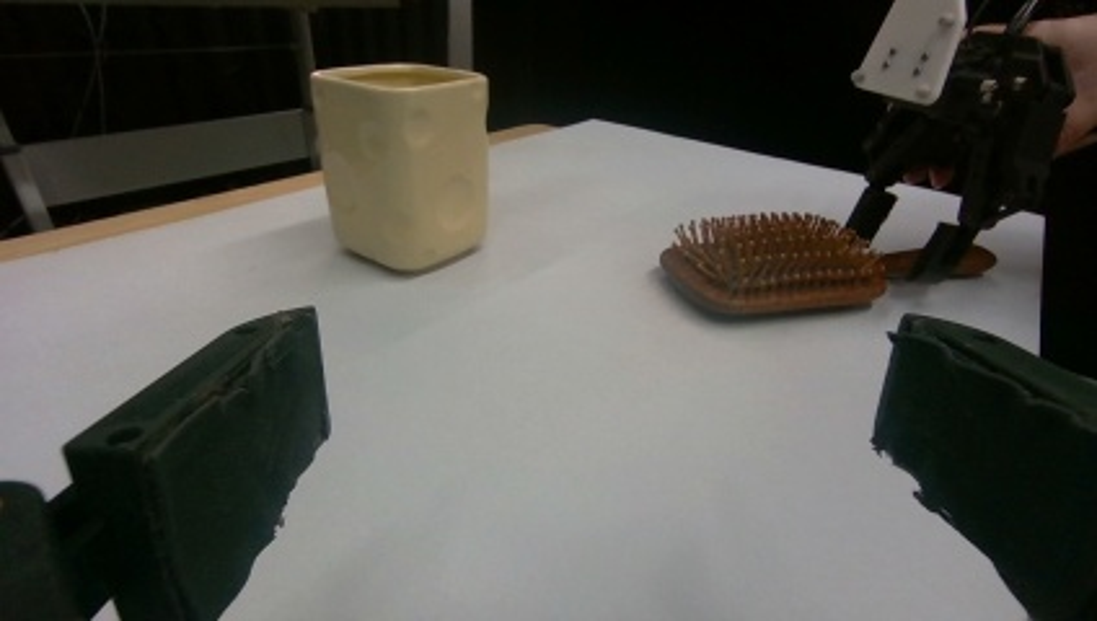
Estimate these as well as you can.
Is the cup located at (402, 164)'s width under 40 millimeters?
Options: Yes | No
No
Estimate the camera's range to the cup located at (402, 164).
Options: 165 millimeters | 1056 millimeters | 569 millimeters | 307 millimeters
307 millimeters
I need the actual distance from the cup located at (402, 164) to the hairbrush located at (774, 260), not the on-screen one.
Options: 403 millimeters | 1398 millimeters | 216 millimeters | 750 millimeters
216 millimeters
